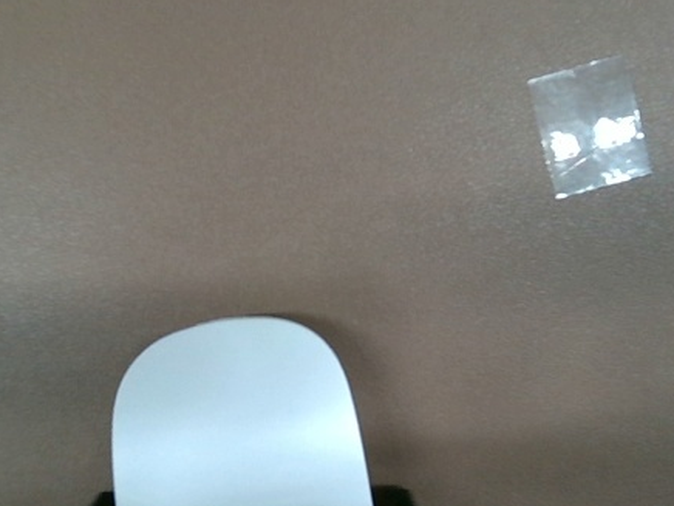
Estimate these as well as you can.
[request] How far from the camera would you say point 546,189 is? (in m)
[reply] 0.146 m.
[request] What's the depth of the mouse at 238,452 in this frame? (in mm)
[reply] 134 mm.
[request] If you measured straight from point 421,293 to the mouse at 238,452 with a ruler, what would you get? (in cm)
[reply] 5.7 cm.
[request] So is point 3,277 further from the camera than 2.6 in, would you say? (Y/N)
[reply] Y.
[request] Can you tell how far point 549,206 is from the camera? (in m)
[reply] 0.146 m.
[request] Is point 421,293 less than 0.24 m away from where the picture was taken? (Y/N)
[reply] Y.
